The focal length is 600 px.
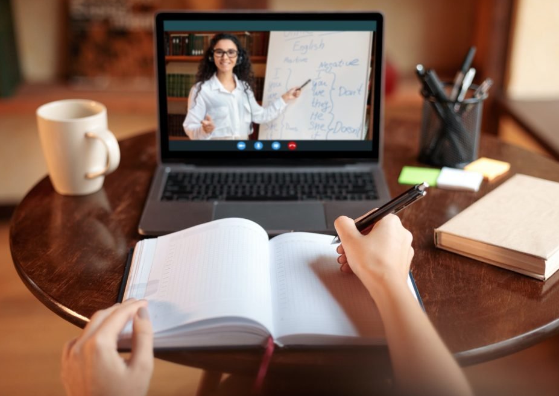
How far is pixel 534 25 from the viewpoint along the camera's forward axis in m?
1.98

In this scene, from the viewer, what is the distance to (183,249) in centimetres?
81

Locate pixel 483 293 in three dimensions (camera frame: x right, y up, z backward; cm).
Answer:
(26, -12, -77)

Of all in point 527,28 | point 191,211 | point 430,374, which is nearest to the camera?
point 430,374

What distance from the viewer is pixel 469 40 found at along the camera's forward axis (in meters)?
2.19

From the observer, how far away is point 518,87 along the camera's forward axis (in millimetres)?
2051

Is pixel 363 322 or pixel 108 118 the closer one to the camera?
pixel 363 322

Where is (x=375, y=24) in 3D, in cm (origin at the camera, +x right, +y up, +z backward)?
(17, 31, -107)

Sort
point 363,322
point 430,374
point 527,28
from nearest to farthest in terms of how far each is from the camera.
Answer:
point 430,374, point 363,322, point 527,28

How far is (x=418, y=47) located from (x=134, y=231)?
160 cm

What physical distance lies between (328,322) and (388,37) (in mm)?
1708

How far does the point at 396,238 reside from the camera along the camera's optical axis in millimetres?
761

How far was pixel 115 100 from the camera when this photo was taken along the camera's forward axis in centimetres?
201

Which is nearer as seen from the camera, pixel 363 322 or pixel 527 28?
pixel 363 322

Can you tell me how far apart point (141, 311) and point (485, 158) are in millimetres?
794

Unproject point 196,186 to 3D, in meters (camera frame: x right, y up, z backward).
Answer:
(-0.15, 0.02, -1.06)

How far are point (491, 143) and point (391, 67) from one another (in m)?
0.81

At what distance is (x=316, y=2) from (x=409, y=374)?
1.81 meters

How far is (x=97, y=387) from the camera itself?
0.58m

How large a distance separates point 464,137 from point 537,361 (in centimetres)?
79

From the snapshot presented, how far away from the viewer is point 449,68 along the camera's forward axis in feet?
7.34

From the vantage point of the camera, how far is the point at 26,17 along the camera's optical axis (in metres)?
2.14

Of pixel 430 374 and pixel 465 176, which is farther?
pixel 465 176
